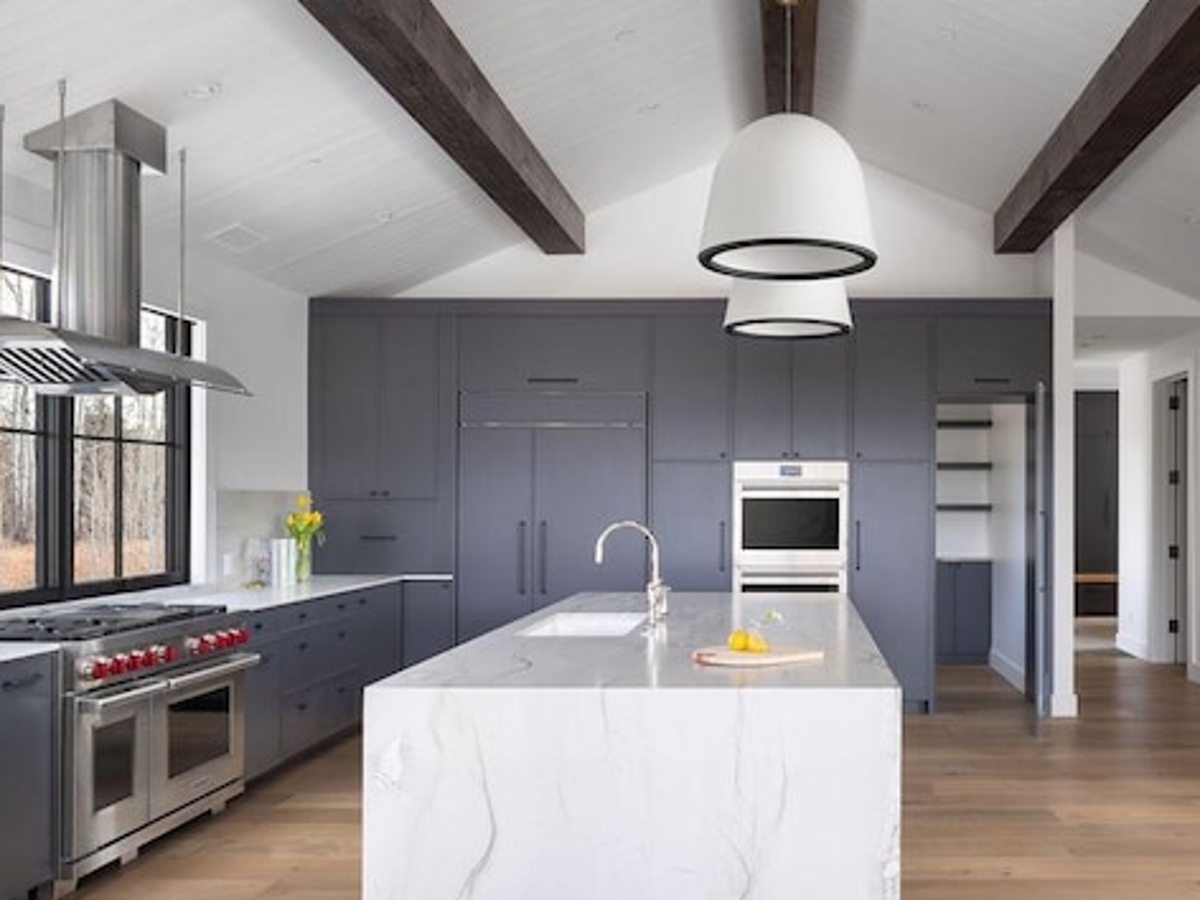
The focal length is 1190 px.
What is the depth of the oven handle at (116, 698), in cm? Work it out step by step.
Endpoints: (77, 709), (167, 688)
Physical span ≈ 29.1 cm
Span in pixels = √((167 − 77)² + (709 − 688)²) = 92 px
Distance = focal length × physical span / span in pixels = 1190 × 29.1 / 92 = 376.4 cm
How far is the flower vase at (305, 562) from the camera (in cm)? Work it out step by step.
Endpoints: (303, 537), (305, 583)
Physical span ≈ 24.8 cm
Span in pixels = √((305 − 303)² + (583 − 537)²) = 46 px
Distance = focal length × physical span / span in pixels = 1190 × 24.8 / 46 = 641.6 cm
